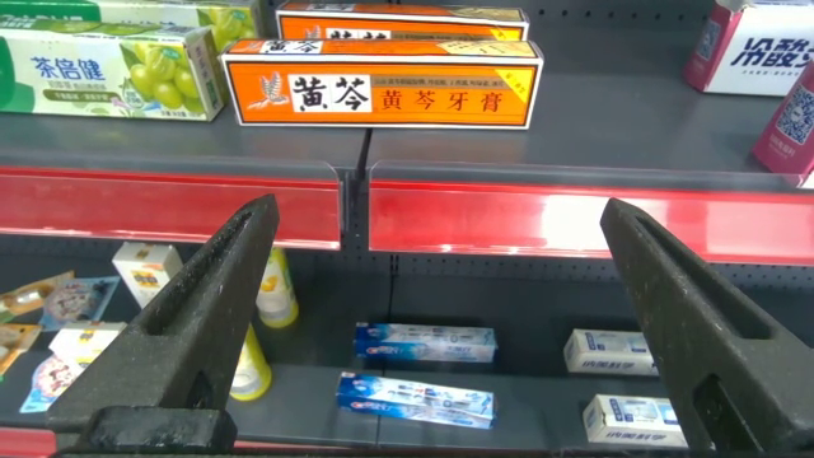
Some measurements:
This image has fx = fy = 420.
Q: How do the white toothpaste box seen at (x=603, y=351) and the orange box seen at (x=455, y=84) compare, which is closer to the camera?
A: The orange box is the nearer one.
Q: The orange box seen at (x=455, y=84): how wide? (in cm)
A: About 5.2 cm.
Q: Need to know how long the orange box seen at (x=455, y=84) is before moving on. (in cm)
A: Probably 18.8 cm.
